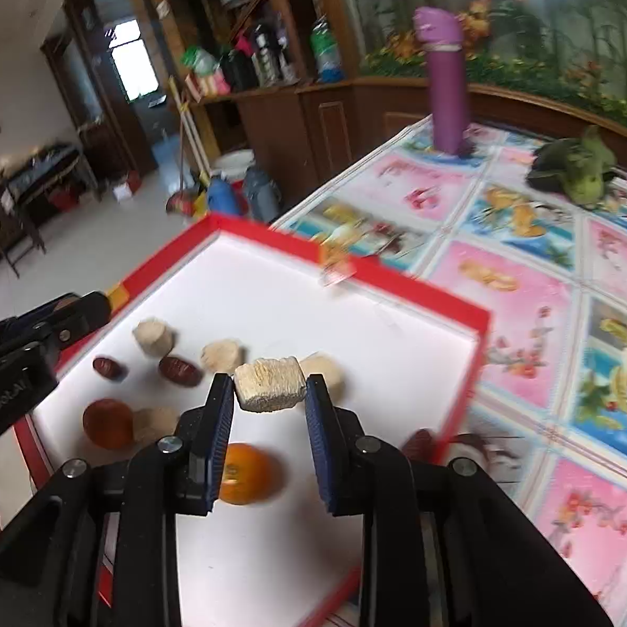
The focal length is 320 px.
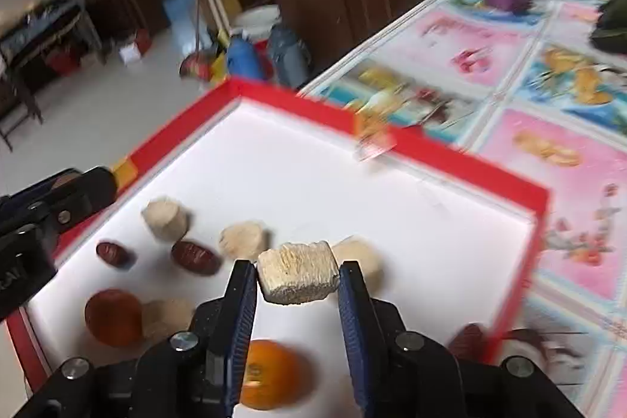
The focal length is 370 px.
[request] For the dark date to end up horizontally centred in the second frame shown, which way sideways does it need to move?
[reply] Left
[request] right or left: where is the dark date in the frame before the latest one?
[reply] Right
